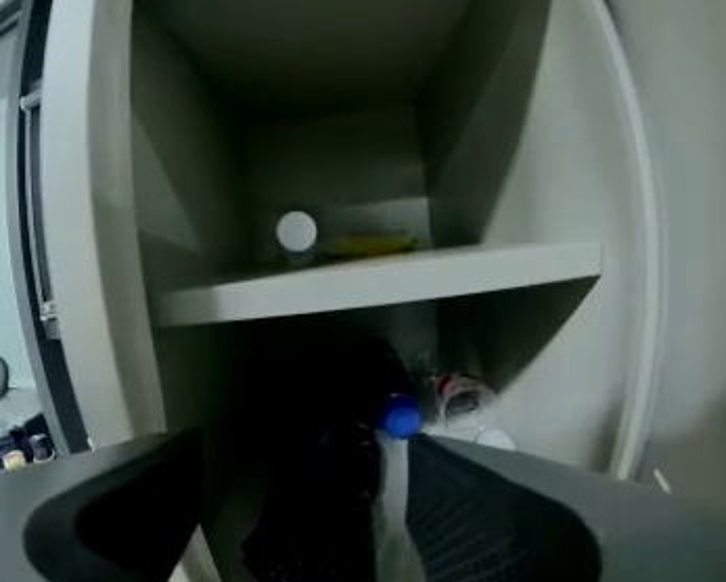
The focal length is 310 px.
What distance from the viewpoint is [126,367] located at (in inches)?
4.35

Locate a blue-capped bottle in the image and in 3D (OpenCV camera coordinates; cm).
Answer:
(398, 423), at (3.9, 13.7, 31.7)

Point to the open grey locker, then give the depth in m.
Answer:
(574,135), 0.177 m

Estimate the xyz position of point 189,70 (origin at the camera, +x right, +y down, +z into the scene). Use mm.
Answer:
(-166, -225, 246)

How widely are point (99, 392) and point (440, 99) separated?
1.505 feet

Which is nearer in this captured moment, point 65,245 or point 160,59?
point 65,245

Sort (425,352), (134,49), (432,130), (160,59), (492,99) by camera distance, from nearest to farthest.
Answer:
(134,49) < (160,59) < (492,99) < (432,130) < (425,352)

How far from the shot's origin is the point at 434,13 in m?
0.244

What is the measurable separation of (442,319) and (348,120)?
352 mm

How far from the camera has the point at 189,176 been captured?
24.3cm

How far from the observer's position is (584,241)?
7.42 inches

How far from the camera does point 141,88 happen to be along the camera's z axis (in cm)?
16.2

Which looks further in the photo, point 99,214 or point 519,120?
point 519,120

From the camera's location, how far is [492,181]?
300 mm

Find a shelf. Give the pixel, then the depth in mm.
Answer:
(386,277), 168 mm

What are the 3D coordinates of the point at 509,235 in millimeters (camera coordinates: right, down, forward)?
(136, -50, 285)

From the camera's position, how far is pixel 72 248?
0.309 feet

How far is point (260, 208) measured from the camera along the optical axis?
1.589ft

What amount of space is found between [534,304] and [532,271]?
101mm

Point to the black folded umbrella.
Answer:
[323, 490]

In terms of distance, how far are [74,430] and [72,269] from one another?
1.272m
